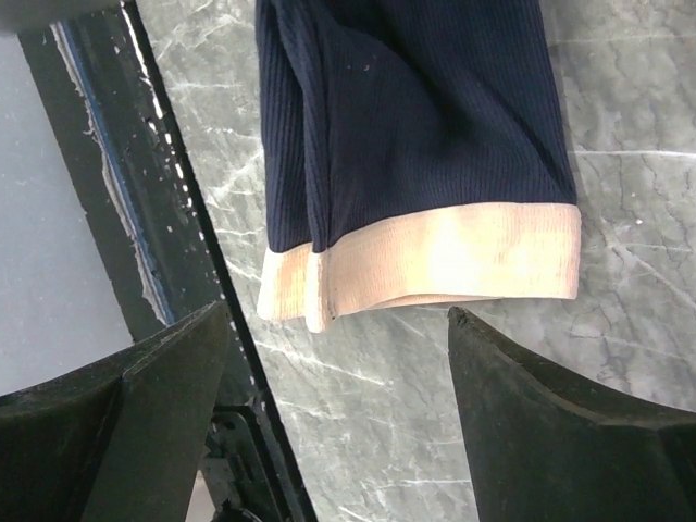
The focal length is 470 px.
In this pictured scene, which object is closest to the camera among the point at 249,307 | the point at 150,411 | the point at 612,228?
the point at 150,411

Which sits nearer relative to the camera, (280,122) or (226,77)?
(280,122)

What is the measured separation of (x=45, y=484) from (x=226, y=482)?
0.309 metres

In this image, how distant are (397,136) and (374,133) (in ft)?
0.043

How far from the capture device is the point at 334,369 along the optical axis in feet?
0.897

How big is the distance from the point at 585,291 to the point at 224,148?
20.4cm

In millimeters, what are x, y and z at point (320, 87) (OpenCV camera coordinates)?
(-9, -55, 150)

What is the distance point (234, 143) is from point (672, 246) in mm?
219

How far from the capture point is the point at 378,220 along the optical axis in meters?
0.206

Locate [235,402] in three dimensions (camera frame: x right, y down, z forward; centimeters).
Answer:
(-7.7, 9.8, 32.5)

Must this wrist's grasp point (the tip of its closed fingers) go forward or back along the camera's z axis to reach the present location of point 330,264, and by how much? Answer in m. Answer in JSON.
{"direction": "forward", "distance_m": 0.036}

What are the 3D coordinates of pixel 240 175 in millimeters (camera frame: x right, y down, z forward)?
(-62, -49, 273)

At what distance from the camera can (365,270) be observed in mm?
206

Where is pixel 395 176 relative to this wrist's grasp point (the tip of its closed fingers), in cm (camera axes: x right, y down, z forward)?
(2.4, -5.3, 4.9)

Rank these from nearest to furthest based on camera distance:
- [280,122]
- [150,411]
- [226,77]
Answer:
[150,411] < [280,122] < [226,77]

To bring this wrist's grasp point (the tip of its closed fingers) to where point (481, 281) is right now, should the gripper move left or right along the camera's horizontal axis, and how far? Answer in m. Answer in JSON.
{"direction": "right", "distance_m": 0.060}

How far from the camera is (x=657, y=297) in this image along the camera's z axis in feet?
0.588

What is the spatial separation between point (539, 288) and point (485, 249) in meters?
0.026

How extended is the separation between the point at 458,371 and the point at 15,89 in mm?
408

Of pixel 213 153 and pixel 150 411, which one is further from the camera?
pixel 213 153

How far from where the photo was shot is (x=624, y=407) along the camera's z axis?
7.1cm

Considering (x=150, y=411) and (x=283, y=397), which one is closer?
(x=150, y=411)

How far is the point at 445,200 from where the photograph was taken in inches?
7.80

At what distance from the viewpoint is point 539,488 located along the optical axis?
2.98 inches

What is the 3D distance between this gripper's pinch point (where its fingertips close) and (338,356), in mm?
125

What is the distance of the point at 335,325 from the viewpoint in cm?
26.5

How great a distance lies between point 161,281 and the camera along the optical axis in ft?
1.102
